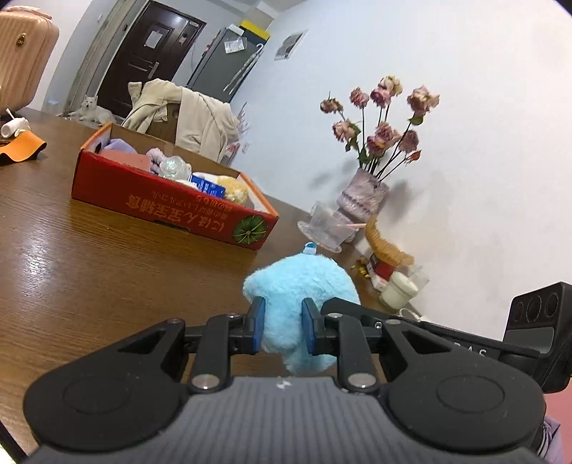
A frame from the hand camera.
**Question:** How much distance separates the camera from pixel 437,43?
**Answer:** approximately 78.0 cm

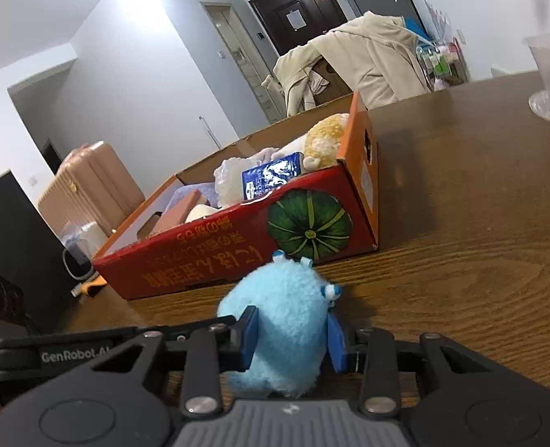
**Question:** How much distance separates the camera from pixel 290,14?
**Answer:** approximately 376.7 cm

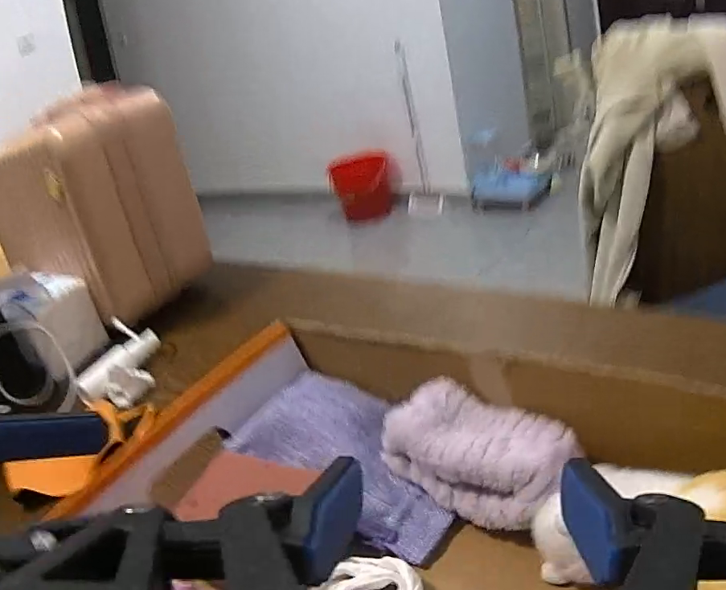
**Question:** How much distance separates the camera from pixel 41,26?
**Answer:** approximately 232.6 cm

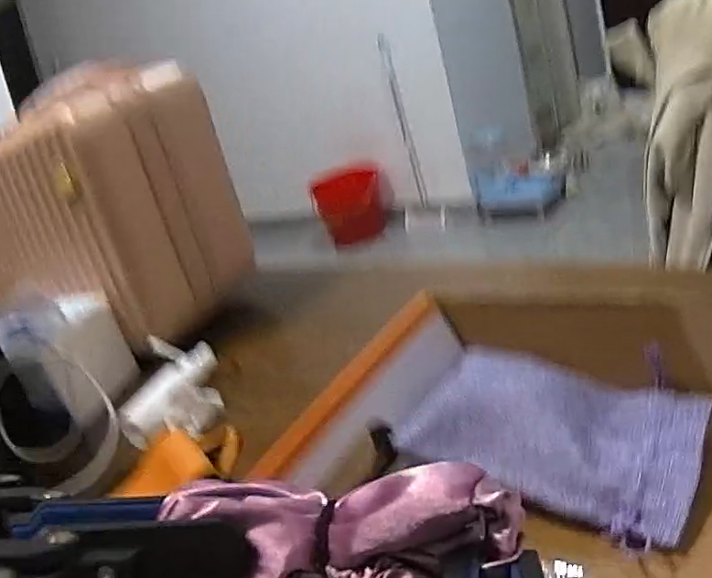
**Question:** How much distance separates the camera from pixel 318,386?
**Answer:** approximately 46.2 cm

